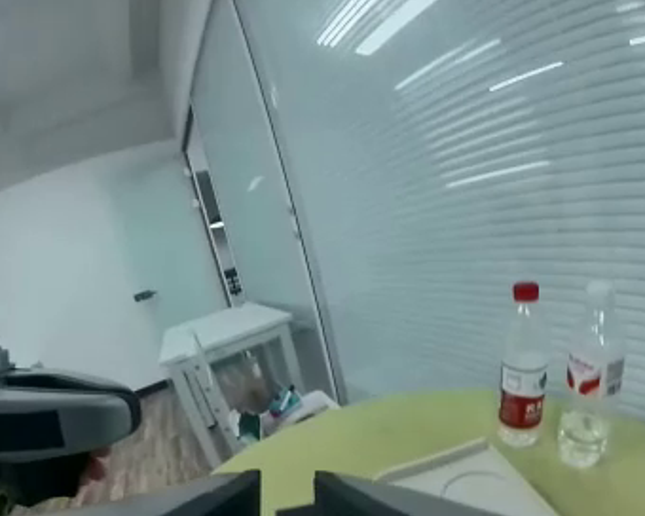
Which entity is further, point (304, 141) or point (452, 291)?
point (304, 141)

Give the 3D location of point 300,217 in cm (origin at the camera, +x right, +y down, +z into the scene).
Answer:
(-8.4, -16.1, 114.2)

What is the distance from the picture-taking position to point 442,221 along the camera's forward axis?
632 mm

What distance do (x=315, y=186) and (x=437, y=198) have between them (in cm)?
48.3

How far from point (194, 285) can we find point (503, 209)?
287.1 cm

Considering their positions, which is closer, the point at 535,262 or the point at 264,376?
the point at 535,262

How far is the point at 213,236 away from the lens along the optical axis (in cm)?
298.0

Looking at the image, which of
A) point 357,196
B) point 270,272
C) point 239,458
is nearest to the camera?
point 239,458

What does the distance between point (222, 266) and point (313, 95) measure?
2.44 m

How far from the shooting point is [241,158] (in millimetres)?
1483

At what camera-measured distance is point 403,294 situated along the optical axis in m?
0.78

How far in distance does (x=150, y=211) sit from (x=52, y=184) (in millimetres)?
1066

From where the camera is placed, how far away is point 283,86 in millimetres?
1008

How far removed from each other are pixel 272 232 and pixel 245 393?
159.0cm

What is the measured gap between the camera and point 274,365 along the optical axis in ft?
6.30

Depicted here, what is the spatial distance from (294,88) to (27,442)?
43.65 inches

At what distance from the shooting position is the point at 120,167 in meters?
2.54

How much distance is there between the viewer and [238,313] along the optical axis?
5.412 feet

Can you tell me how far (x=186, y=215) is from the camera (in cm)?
284.7

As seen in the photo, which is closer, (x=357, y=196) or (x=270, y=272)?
(x=357, y=196)

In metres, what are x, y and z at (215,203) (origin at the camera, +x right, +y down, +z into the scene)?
(-1.137, -0.617, 3.020)

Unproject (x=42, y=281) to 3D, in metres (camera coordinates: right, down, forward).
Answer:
(-2.660, 0.067, 2.025)

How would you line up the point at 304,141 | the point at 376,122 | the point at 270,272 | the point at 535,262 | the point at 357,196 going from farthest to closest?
the point at 270,272, the point at 304,141, the point at 357,196, the point at 376,122, the point at 535,262
